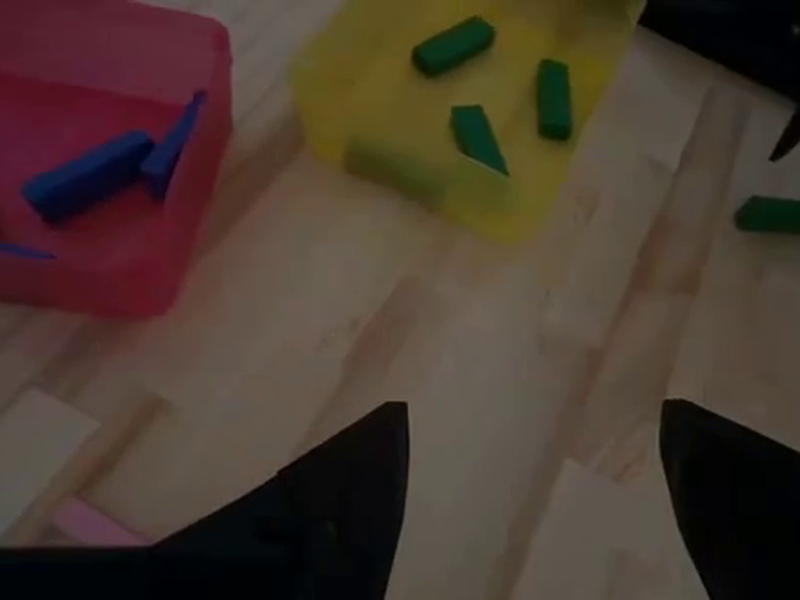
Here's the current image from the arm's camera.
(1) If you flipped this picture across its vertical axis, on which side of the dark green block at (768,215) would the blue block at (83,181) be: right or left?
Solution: right
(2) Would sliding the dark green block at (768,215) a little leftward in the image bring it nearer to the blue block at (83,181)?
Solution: yes
